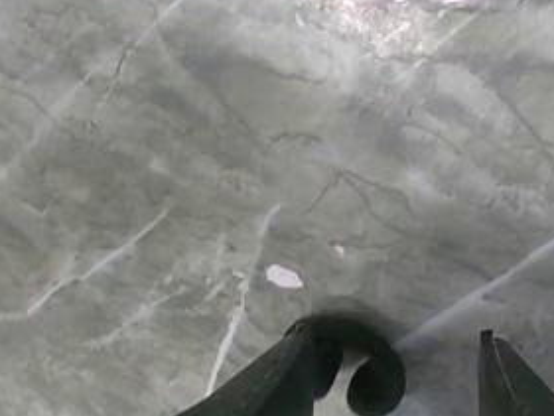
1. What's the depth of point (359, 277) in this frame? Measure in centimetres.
I'd say 15.8cm.
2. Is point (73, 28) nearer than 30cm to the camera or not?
Yes.
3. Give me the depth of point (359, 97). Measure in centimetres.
Roughly 14.3cm.
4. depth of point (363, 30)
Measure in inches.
It's 5.4in away.
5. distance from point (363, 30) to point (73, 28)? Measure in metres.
My estimate is 0.061m.
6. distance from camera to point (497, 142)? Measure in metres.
Depth: 0.134m.
